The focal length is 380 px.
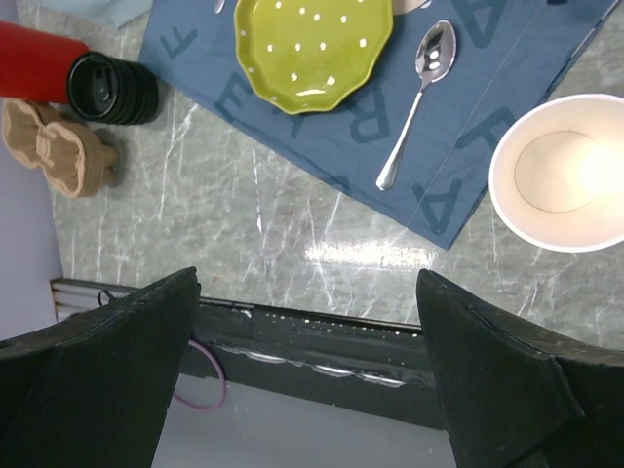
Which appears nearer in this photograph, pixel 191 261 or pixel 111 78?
pixel 111 78

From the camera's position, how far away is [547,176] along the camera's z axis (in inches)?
11.40

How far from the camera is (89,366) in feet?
0.268

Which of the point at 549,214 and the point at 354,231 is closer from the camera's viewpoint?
the point at 549,214

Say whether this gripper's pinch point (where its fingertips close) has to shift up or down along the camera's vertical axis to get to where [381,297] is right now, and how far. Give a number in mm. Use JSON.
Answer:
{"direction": "down", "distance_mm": 59}

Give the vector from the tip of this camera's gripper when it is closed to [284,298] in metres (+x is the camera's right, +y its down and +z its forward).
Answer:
(-0.042, 0.072, 0.370)

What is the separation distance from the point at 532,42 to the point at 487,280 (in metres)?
0.226

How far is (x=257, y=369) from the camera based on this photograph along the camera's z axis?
1.824 ft

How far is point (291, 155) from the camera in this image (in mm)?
470

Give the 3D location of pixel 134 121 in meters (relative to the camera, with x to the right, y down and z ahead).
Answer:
(-0.264, -0.157, 0.543)

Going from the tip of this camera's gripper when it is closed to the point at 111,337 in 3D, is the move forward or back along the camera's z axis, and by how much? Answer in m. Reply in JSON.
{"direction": "back", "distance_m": 0.059}

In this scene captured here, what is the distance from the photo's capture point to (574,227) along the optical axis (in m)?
0.250

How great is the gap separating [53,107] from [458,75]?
2.065 feet

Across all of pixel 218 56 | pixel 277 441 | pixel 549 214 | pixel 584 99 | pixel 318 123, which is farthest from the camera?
pixel 277 441

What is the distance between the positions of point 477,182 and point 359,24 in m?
0.205

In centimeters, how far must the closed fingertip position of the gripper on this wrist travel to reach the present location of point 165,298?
5.2

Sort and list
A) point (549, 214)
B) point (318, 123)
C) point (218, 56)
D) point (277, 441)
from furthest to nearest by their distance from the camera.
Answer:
point (277, 441) → point (218, 56) → point (318, 123) → point (549, 214)

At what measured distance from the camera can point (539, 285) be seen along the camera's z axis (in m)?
0.371

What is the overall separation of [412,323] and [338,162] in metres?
0.203

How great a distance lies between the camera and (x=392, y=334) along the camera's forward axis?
17.77 inches

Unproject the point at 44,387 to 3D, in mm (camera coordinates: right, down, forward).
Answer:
(-50, 28, 69)

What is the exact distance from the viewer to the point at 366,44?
39.9cm

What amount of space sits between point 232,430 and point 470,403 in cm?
60.1

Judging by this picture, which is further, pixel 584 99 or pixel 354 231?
pixel 354 231

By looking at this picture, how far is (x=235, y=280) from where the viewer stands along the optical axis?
554 millimetres

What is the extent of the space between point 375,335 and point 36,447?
41.9 centimetres

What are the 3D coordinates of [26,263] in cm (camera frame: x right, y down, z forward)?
(-57.3, 6.3, 74.3)
